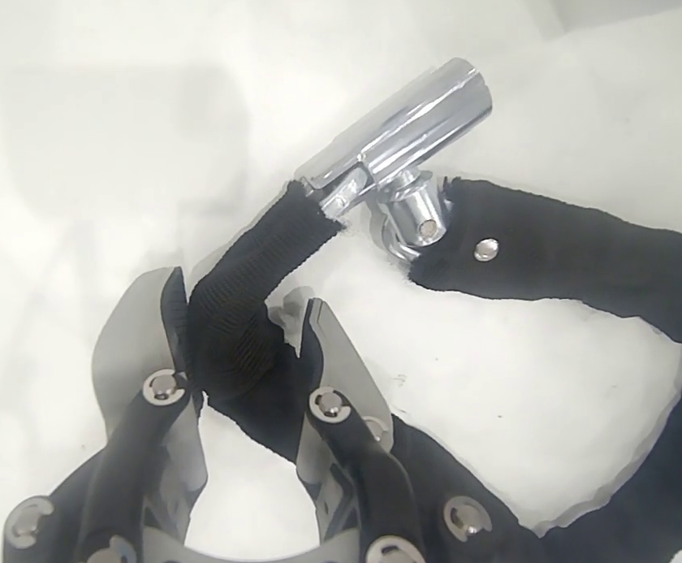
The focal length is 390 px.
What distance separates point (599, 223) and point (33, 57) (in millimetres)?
170

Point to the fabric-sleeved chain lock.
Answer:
(645,272)

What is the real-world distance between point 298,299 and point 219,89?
6.8 centimetres

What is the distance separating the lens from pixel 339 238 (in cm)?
13.0

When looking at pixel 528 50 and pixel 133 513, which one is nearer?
pixel 133 513

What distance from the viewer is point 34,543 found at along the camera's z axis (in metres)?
0.053

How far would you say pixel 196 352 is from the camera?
106mm

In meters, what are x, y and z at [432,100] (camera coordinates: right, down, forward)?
(0.022, -0.045, 0.105)

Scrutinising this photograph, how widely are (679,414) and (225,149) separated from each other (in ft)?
0.704

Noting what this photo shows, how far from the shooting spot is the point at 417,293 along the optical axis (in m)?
0.143

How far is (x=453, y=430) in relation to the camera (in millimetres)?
167

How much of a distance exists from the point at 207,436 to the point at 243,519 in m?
0.051

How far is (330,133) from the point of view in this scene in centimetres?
11.8

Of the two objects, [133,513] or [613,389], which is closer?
[133,513]

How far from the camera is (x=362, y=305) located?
140mm

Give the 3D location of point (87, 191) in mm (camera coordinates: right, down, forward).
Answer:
(-75, -28, 105)

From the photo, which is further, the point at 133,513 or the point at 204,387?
the point at 204,387

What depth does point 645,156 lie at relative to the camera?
14.3 cm
